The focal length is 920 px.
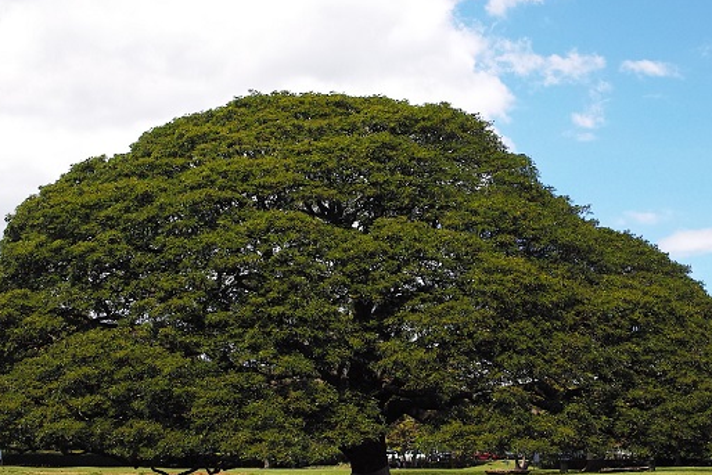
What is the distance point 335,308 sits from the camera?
82.4 feet

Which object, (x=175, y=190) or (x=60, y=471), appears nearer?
(x=175, y=190)

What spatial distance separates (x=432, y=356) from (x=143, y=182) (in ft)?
36.5

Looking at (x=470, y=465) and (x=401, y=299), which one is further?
(x=470, y=465)

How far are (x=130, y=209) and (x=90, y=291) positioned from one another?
283 cm

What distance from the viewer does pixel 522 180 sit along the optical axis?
102 ft

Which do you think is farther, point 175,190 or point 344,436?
point 175,190

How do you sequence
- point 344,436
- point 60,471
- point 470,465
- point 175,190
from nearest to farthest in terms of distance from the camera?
point 344,436
point 175,190
point 60,471
point 470,465

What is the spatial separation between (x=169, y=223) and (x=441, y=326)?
28.2 ft

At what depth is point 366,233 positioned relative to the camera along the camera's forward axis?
2891cm

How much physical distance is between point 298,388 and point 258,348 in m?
1.61

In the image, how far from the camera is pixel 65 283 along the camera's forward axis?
27824 millimetres

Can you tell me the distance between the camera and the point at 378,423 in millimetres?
25364

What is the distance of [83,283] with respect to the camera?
27725 mm

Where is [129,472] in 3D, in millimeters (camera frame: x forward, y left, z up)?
(52387, 12953, -13471)

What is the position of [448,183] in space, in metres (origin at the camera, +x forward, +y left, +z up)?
(29.28, -2.94, 1.72)

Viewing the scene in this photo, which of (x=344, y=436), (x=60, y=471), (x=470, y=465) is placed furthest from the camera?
(x=470, y=465)

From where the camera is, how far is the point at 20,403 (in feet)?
82.2

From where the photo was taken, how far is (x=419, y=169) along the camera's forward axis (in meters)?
28.9

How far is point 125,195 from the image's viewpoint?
2871 centimetres

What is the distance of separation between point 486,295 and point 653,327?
5.66 metres

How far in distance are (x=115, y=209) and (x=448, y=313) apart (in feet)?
35.5

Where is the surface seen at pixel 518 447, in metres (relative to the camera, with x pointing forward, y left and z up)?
(23.45, -4.18, -5.41)
